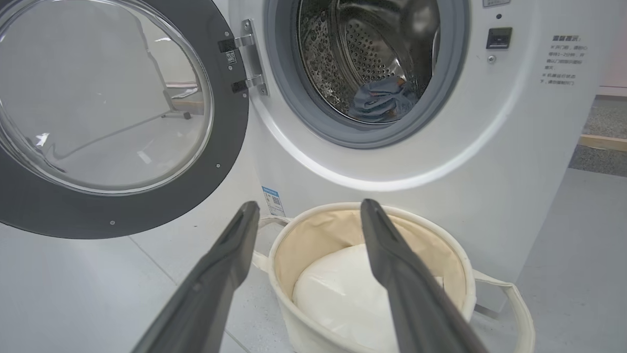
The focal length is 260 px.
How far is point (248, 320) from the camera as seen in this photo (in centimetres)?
56.1

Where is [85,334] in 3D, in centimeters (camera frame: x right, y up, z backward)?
(-53.6, -37.2, -58.0)

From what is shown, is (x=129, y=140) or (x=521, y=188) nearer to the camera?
(x=521, y=188)

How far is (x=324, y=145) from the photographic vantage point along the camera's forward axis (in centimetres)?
53.9

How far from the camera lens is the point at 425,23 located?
0.608 metres

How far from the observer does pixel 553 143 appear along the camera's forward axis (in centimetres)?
28.9

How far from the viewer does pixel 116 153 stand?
1.311 feet

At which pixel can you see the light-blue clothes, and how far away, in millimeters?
(381, 99), 513 millimeters

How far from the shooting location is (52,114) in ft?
1.093

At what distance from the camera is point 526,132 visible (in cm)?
29.9

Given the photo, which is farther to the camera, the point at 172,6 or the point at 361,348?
the point at 172,6

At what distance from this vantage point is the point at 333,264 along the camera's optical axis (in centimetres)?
51.8

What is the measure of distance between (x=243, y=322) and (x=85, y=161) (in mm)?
429

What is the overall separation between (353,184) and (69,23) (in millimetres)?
501

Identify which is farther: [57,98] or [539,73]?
[57,98]

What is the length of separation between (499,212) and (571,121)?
150mm

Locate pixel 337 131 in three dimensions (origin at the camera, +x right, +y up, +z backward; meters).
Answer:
(0.046, 0.086, -0.501)

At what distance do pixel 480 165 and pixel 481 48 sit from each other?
148 mm
